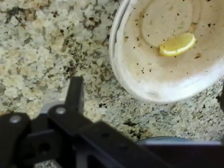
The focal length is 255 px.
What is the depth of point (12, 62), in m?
0.329
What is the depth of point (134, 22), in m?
0.347
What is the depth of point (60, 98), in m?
0.381
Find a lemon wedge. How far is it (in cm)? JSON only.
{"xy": [177, 44], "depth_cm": 37.5}
